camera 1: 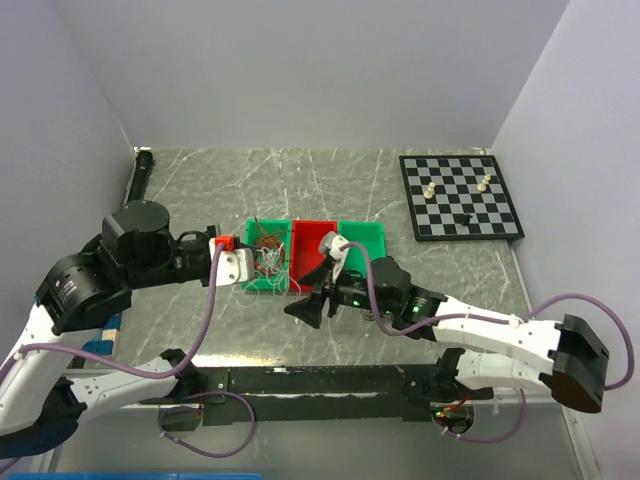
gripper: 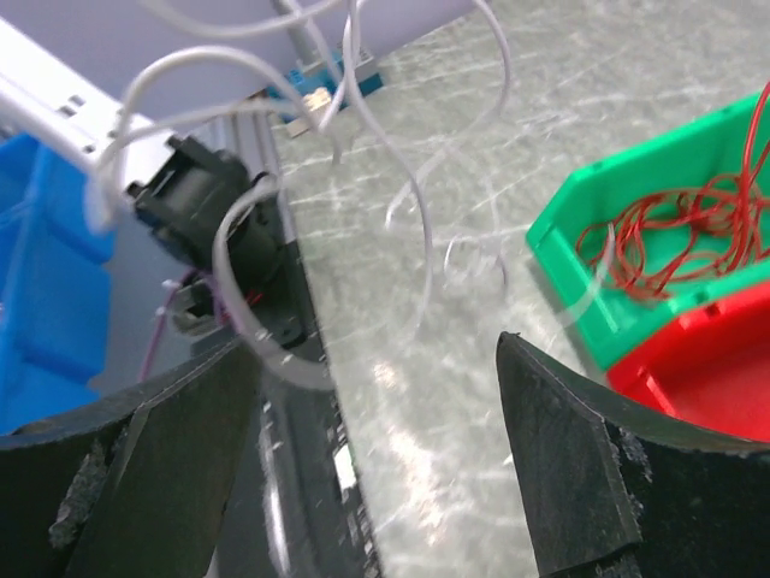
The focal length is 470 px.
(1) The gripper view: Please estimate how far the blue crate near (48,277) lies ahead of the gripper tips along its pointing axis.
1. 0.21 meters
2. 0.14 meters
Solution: 1. 0.21 meters
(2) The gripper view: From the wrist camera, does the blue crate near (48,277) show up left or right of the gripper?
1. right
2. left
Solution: 2. left
